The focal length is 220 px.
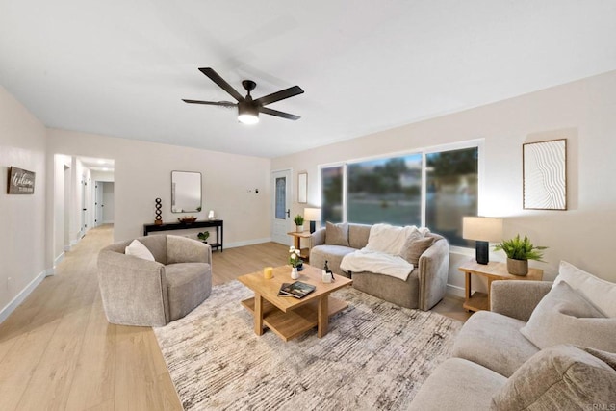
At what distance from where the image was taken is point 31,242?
2996 mm

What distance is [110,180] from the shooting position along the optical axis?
9211 mm

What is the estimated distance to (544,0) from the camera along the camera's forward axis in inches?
51.8

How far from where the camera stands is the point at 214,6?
4.44ft

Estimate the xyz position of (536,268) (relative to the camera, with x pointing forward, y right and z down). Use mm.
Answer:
(2430, 2529, 692)

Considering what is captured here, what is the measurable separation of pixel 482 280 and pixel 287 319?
8.35 feet

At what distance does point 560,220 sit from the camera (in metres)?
2.29

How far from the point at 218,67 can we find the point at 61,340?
2862 mm

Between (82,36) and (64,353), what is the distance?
2.52 metres

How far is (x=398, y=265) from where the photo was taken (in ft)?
9.06

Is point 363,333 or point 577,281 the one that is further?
point 363,333

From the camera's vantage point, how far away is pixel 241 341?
202cm

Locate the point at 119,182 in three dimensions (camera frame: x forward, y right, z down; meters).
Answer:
(4.29, -3.68, -0.45)

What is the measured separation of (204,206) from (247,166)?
1544 millimetres

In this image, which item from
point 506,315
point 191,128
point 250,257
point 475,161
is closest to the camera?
point 506,315

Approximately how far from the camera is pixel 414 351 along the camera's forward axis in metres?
1.90

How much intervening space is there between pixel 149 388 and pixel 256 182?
16.7ft

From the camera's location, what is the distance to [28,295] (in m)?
2.83

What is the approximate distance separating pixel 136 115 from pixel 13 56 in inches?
51.4

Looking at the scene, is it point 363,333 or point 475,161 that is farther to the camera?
point 475,161

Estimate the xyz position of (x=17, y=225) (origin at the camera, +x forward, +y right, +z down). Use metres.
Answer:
(2.64, -3.48, 0.24)

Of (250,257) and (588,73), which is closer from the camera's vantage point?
(588,73)

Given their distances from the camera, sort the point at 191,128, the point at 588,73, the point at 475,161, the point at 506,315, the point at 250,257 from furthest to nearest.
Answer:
1. the point at 250,257
2. the point at 191,128
3. the point at 475,161
4. the point at 588,73
5. the point at 506,315
